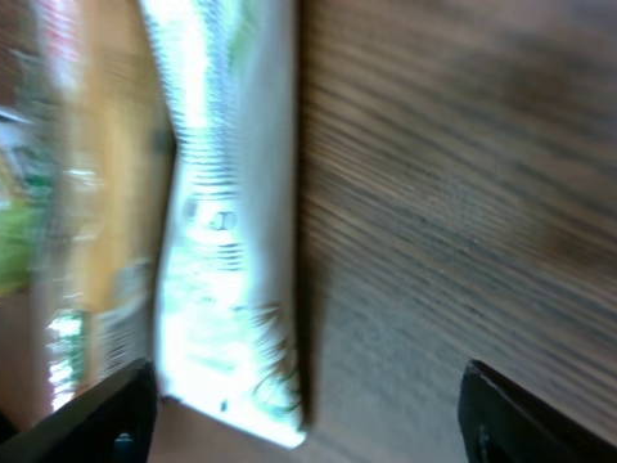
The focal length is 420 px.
Question: the spot at pixel (584, 223) further from lens than the spot at pixel (57, 314)
(yes/no)
Answer: No

Question: Which is farther away in this picture, the spot at pixel (118, 439) or the spot at pixel (347, 215)?
Answer: The spot at pixel (347, 215)

Question: From this vantage point, how far off is the spot at pixel (143, 439)? A rough figure will do. Write numbers in words.
Answer: Nine centimetres

Question: depth from camera for the spot at pixel (455, 170)
A rough figure will do. Write numbers in words.
Answer: Thirteen centimetres

